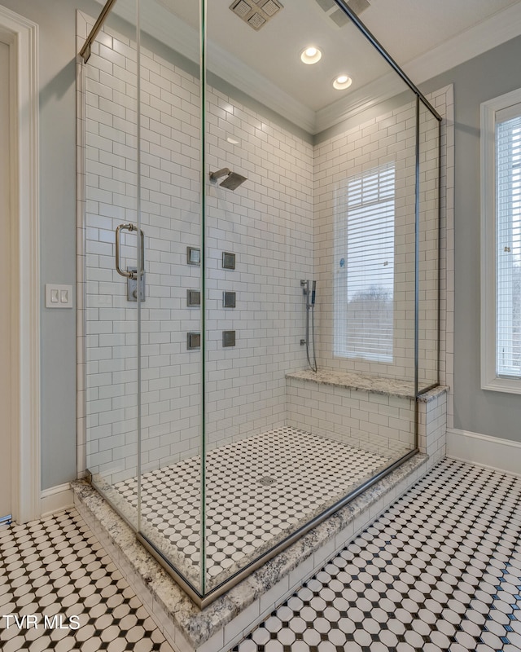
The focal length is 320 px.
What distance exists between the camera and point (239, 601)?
94cm

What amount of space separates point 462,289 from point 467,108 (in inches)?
47.7

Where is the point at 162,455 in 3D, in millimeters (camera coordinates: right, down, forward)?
(-457, 602, 1510)

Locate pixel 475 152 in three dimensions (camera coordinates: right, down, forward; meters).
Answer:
(1.43, -1.15, 2.15)

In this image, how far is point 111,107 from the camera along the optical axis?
63.8 inches

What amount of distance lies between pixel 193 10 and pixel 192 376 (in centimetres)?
122

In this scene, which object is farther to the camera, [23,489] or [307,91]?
[307,91]

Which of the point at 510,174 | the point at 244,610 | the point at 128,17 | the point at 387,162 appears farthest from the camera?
the point at 387,162

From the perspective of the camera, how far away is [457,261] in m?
2.23

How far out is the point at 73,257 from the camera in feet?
5.47

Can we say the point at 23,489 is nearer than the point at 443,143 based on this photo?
Yes

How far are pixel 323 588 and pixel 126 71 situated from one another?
2.35m

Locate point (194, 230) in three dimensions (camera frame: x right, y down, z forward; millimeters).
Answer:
(-298, -429, 1454)

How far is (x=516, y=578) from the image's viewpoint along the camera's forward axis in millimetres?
1214

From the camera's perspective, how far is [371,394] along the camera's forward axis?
7.11ft

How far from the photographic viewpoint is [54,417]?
1616mm

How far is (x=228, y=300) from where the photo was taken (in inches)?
79.7

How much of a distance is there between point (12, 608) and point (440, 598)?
4.75 feet

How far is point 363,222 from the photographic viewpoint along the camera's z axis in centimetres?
261

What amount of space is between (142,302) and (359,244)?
74.0 inches

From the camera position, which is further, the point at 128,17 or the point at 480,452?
the point at 480,452

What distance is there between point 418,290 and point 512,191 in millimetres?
796

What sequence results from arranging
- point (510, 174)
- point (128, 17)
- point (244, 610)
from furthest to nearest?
point (510, 174) → point (128, 17) → point (244, 610)
